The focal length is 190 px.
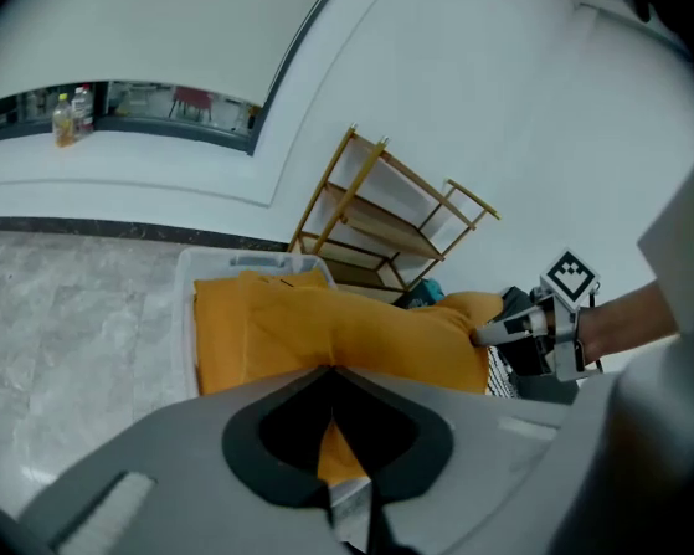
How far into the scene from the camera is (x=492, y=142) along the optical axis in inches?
30.81

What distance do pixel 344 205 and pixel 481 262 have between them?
0.871 meters

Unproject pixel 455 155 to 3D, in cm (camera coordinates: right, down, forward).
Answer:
(57.5, -64.2, 82.0)

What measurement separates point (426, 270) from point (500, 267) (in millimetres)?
411

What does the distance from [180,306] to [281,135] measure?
594 millimetres

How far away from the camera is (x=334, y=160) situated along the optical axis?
63.1 centimetres

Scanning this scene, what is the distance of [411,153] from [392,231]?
1.255ft

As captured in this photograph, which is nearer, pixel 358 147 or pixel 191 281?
pixel 191 281

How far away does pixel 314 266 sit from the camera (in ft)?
2.075

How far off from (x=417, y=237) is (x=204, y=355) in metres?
1.016

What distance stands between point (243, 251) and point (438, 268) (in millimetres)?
1092

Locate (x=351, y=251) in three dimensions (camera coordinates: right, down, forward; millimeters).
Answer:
(30, -156, 1110)

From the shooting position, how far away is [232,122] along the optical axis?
24.78 inches

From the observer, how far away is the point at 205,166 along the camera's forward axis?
1.798 feet

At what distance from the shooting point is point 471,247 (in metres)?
0.987

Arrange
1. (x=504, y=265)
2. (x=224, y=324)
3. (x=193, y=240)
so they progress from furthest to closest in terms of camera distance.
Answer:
(x=504, y=265) → (x=193, y=240) → (x=224, y=324)

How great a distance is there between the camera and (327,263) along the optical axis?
41.40 inches

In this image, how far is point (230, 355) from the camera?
321mm

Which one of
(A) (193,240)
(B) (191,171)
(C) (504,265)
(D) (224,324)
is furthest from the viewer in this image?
(C) (504,265)

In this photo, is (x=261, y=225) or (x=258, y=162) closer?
(x=258, y=162)

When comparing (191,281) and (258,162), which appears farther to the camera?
(258,162)

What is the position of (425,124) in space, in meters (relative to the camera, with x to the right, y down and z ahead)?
(0.344, -0.660, 0.652)

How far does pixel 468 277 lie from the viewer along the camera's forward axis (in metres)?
0.988
